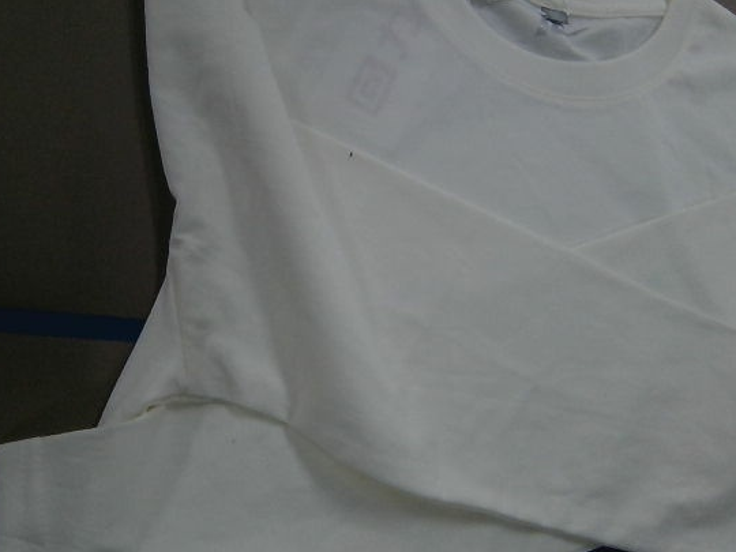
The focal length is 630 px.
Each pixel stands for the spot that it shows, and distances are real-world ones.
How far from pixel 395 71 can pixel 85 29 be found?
0.480ft

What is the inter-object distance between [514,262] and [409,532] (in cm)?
13.9

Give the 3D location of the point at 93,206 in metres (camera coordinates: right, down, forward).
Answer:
(-0.115, -0.029, 0.264)

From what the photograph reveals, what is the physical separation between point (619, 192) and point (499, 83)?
0.295 ft

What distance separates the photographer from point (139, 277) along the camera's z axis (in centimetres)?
26.4

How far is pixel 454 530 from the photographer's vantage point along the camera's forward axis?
0.283 meters

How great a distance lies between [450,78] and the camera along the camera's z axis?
1.096 ft

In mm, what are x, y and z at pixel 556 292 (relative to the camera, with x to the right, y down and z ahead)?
(96, 8, 326)

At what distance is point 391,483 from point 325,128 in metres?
0.167

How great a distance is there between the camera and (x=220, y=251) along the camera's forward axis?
0.906ft

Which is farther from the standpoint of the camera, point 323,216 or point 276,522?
point 323,216

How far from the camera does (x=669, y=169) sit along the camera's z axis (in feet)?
1.210

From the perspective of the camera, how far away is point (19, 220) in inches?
9.98

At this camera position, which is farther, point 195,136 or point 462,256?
point 462,256

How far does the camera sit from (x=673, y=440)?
0.329 metres

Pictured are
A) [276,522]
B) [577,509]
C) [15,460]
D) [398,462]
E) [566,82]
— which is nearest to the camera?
[15,460]

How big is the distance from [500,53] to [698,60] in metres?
0.140

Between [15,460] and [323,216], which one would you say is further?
[323,216]

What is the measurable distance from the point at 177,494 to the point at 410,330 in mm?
123

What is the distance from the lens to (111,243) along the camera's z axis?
0.263 metres

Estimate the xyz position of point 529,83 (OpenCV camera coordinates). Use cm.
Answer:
(8.8, -10.5, 35.0)

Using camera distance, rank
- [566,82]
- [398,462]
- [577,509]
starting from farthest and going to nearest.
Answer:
[566,82] > [577,509] > [398,462]

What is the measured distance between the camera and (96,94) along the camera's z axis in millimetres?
274
